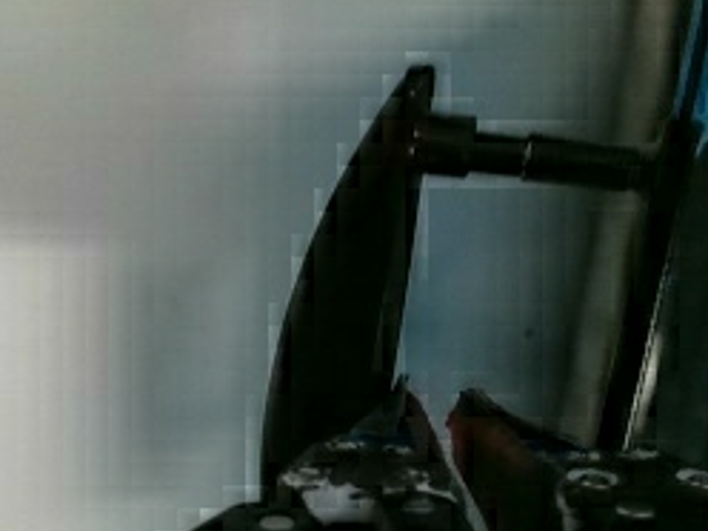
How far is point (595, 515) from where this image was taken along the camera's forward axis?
123mm

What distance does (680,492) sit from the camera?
12.2 centimetres

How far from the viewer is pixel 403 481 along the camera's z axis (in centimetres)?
12.3

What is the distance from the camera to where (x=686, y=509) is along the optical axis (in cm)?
11.7

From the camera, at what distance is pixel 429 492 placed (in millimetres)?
120

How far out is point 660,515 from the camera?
0.375ft

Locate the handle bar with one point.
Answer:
(352, 266)
